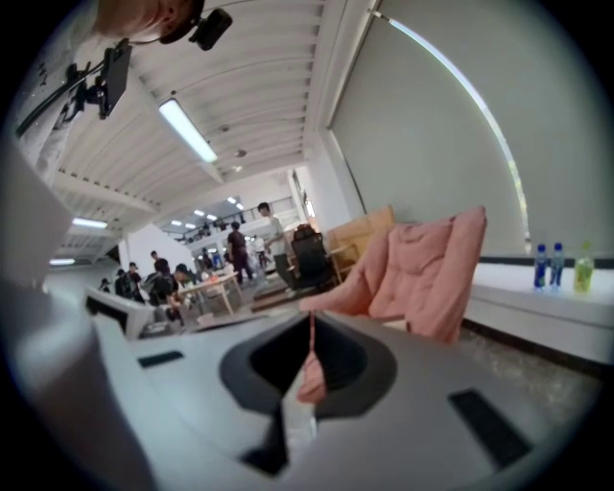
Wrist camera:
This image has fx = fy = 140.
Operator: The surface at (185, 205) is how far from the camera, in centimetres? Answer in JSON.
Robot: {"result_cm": 253.9}
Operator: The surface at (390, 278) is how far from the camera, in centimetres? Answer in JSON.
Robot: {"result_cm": 62.7}
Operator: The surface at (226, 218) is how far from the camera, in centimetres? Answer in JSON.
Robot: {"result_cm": 398.9}
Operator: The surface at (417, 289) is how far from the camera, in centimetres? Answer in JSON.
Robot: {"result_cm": 44.8}
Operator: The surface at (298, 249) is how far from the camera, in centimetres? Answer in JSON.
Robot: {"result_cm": 211.6}
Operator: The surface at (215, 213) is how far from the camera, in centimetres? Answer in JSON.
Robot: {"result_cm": 382.4}
